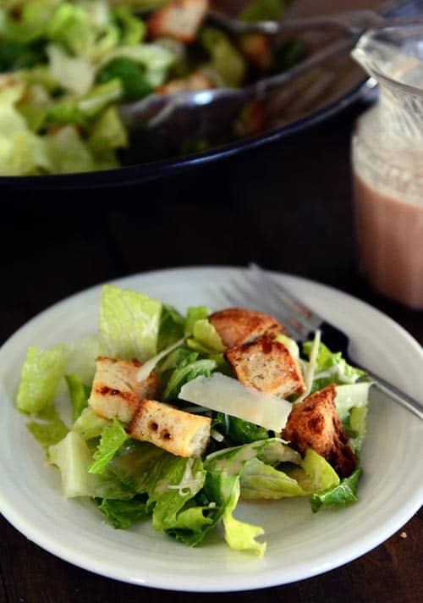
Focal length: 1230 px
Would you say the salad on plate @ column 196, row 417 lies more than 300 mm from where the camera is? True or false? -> True.
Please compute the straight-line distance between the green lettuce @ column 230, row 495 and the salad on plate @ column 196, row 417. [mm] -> 41 mm.
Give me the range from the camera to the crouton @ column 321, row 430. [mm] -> 581 mm.
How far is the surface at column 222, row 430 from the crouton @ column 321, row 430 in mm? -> 49 mm.
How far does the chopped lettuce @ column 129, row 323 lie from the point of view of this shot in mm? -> 642 mm.
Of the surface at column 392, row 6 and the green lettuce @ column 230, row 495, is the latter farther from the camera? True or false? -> False.
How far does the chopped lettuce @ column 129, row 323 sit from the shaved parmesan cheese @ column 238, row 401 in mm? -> 87 mm.
